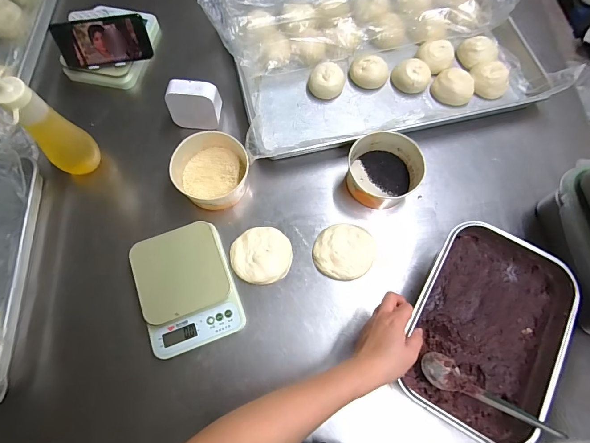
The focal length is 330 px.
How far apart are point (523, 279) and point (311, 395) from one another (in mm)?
400

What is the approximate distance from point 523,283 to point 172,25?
0.899 metres

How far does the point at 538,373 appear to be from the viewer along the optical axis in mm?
471

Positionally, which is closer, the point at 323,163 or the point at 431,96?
the point at 323,163

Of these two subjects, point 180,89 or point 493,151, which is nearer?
point 180,89

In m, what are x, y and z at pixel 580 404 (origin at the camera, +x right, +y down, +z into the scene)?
(0.442, 0.283, 0.522)

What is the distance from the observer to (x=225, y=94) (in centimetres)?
72.2

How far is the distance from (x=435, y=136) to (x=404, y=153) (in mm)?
108

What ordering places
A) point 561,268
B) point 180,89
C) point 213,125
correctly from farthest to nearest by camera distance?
1. point 213,125
2. point 180,89
3. point 561,268

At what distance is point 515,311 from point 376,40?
0.587 meters

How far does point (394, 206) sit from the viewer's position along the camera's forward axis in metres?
0.622

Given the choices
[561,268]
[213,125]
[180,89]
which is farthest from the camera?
[213,125]

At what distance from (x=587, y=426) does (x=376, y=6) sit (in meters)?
0.871

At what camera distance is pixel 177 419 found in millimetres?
488

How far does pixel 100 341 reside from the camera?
55.3 cm

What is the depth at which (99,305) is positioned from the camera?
569 mm

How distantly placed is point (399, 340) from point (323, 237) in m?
0.219

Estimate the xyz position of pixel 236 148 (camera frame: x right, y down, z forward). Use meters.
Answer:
(-0.112, -0.139, 0.635)

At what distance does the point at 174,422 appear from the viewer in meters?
0.486

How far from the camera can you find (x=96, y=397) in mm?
515

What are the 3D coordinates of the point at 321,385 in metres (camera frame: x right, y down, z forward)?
(0.031, 0.190, 0.387)

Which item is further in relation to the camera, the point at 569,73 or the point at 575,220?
the point at 569,73

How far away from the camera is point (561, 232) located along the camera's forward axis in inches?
21.90
